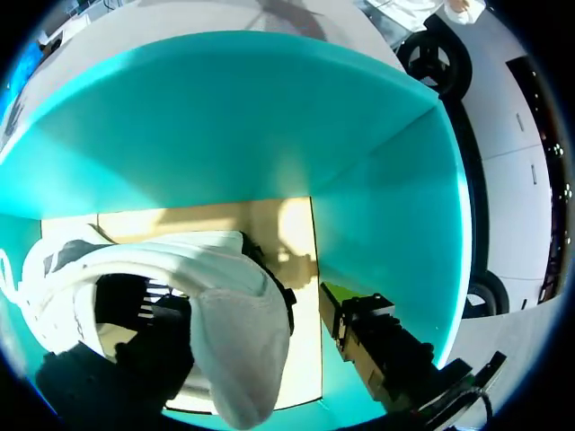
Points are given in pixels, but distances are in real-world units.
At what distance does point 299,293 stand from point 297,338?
0.168 ft

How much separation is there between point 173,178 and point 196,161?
23 mm

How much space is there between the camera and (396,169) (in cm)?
7.1

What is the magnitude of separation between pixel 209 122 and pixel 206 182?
5.6 cm

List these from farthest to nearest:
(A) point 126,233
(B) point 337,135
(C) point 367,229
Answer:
(A) point 126,233 > (C) point 367,229 > (B) point 337,135

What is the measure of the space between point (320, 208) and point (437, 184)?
10.6 centimetres

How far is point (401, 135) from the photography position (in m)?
0.064

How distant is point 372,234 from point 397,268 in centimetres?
2.4

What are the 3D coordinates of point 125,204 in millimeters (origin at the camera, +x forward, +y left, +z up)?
(109, 119, 8)

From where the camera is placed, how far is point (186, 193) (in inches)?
4.47

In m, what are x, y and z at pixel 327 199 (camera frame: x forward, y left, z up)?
(0.139, -0.035, 0.011)

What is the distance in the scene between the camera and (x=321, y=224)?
0.153m

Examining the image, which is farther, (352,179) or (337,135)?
(352,179)

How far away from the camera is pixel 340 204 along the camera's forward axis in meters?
0.123

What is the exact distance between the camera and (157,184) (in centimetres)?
9.0

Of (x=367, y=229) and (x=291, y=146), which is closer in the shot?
(x=291, y=146)

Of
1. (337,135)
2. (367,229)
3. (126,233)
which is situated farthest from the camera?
(126,233)

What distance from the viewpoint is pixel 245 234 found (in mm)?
153

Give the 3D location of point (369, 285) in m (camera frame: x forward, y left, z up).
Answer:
(0.096, -0.051, -0.041)

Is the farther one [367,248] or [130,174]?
[367,248]

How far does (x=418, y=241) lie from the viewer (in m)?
0.063

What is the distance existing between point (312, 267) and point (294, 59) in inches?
6.38

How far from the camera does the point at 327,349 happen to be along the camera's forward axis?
15.3cm
